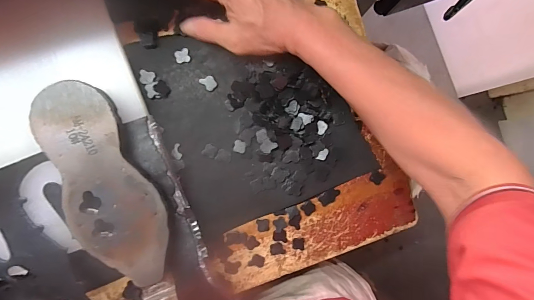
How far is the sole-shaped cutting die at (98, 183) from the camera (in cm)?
31.3
